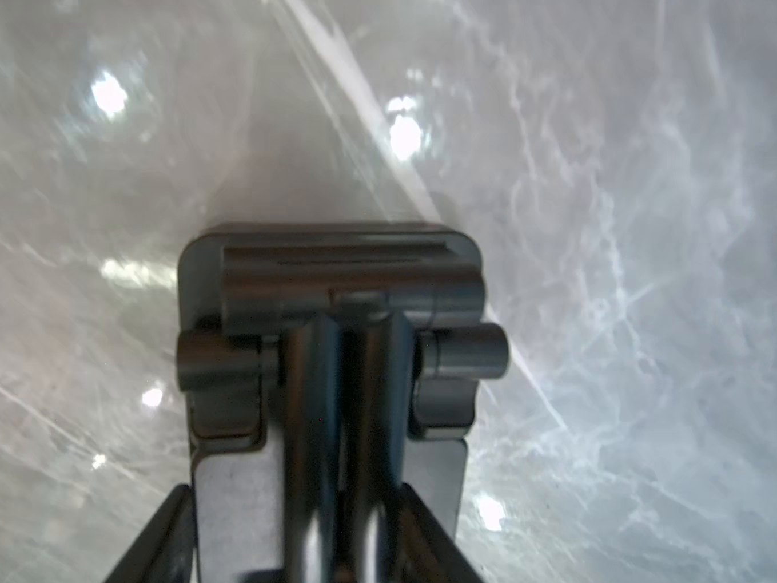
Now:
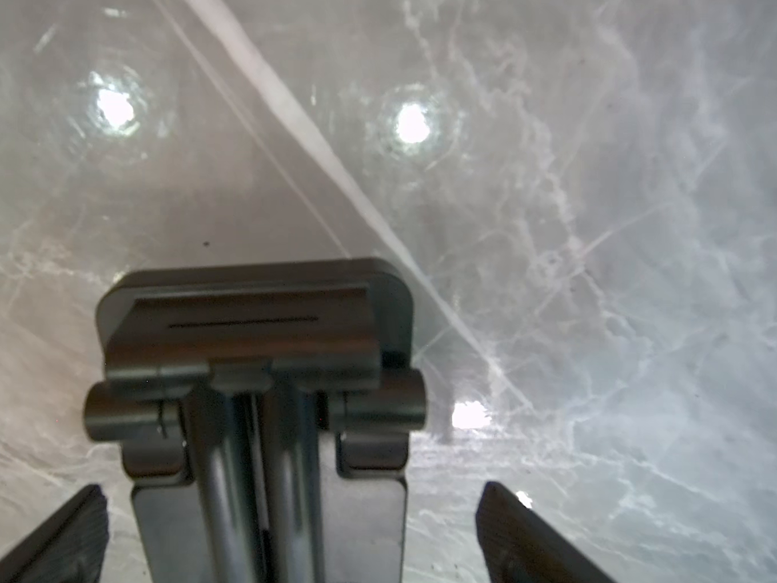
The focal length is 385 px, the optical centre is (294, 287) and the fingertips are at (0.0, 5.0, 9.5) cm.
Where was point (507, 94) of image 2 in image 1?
[584, 168]
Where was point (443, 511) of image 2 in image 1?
[478, 517]
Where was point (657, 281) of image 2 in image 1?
[683, 330]
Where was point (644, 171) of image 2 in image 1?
[684, 240]
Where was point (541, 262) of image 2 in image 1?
[591, 308]
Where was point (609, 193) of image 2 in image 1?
[654, 256]
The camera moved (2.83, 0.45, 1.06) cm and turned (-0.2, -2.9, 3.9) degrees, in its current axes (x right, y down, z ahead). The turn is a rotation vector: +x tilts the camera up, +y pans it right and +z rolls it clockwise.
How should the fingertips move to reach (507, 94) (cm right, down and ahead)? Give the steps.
Match in image 1: (584, 168)
Lens distortion: small
With the camera's turn undone = (584, 168) rotated by (0.2, 2.9, -3.9) degrees = (607, 141)
Shift in x = 607 − 507 = 100 px
Pixels from centre = 607 − 294 = 313 px
Depth = (focal length × move right − pixels from centre × move ahead) ÷ shift = (385 × 2.83 − 313 × 1.06) ÷ 100 = (1089.55 − 331.78) ÷ 100 = 757.77 ÷ 100 = 7.6 cm
Right of the camera ≈ 4.2 cm
Down from the camera ≈ -3.6 cm
From the fingertips = (right, down, depth) − fingertips = (4.2, -3.6, 7.6) − (0.0, 5.0, 9.5) = (4.2, -8.6, -1.9) cm
Between the fingers? no
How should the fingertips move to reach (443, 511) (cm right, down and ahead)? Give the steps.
Match in image 1: (478, 517)
Lens distortion: small
With the camera's turn undone = (478, 517) rotated by (0.2, 2.9, -3.9) degrees = (518, 507)
Shift in x = 518 − 443 = 75 px
Pixels from centre = 518 − 294 = 224 px
Depth = (focal length × move right − pixels from centre × move ahead) ÷ shift = (385 × 2.83 − 224 × 1.06) ÷ 75 = (1089.55 − 237.44) ÷ 75 = 852.11 ÷ 75 = 11.4 cm
Right of the camera ≈ 4.5 cm
Down from the camera ≈ 6.2 cm
From the fingertips = (right, down, depth) − fingertips = (4.5, 6.2, 11.4) − (0.0, 5.0, 9.5) = (4.5, 1.2, 1.9) cm
Between the fingers? no
